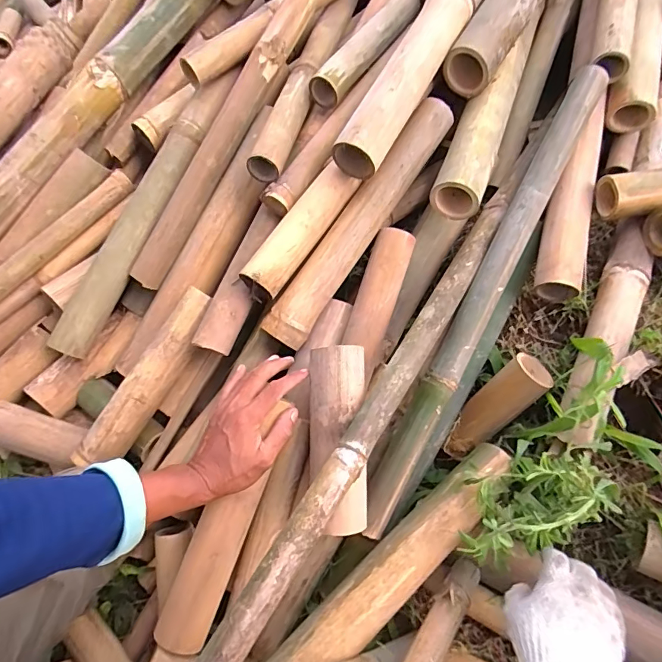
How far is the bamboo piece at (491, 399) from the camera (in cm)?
61.9
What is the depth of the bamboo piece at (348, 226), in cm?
61.4
